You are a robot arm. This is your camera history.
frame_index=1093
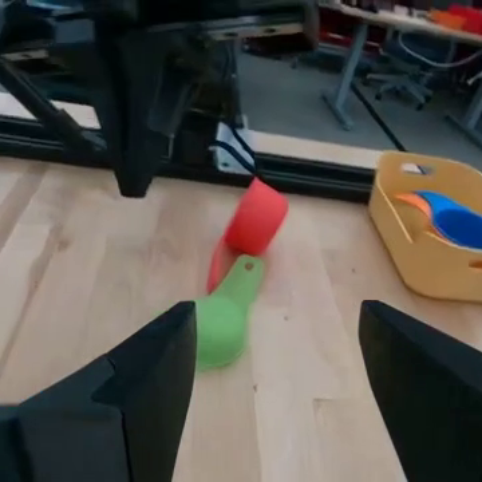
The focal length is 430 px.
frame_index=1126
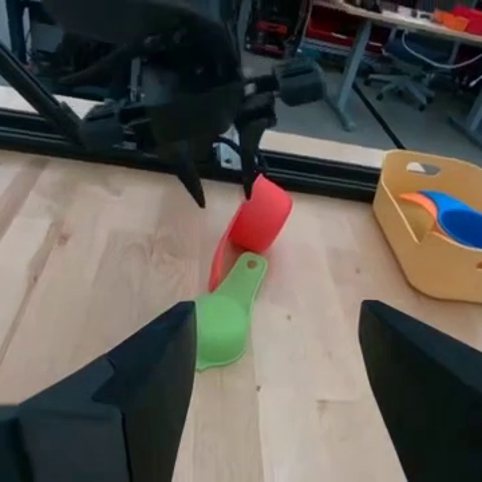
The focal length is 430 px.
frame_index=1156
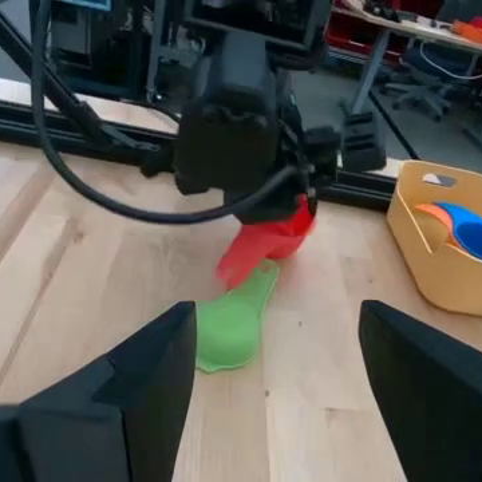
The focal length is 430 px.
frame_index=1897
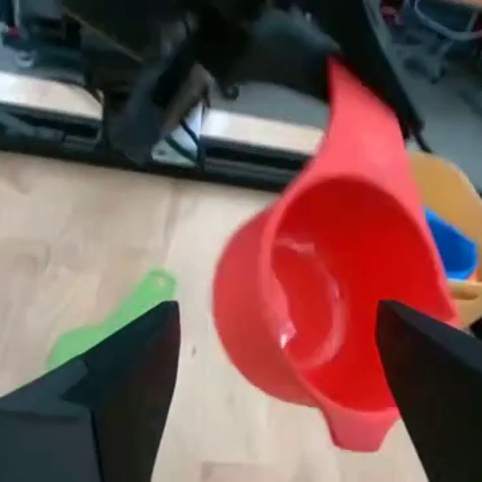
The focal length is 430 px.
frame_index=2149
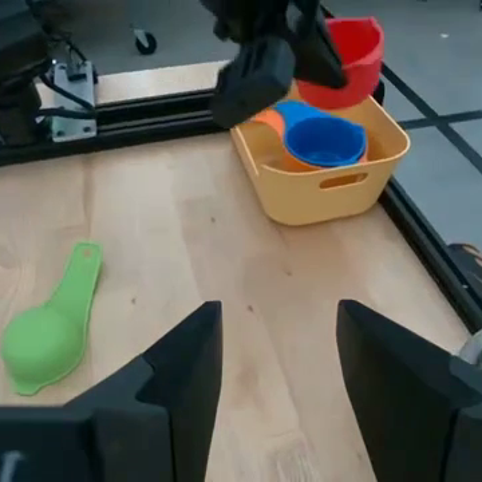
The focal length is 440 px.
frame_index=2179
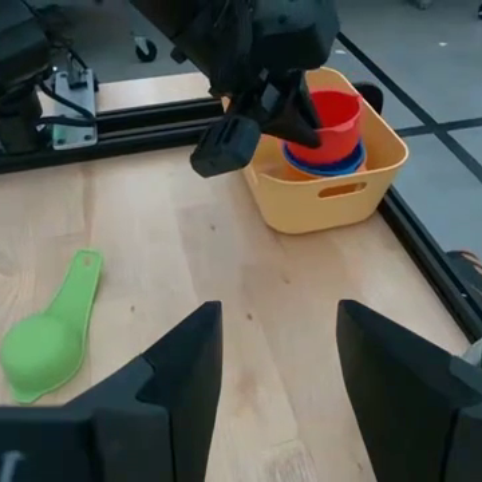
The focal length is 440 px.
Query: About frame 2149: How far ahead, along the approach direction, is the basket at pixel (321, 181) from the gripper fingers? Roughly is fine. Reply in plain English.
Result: That'd be 28 cm.
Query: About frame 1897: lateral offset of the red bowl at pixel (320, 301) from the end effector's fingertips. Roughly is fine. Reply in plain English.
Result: It's 2 cm to the right.
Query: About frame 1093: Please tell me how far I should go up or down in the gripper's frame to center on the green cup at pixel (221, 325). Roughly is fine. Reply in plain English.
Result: You need 13 cm down.
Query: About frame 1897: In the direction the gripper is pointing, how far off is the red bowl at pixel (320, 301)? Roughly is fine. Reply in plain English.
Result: 5 cm forward.
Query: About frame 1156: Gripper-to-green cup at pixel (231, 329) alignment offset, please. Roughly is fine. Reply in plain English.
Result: Move 1 cm to the left and 12 cm down to align with the green cup at pixel (231, 329).
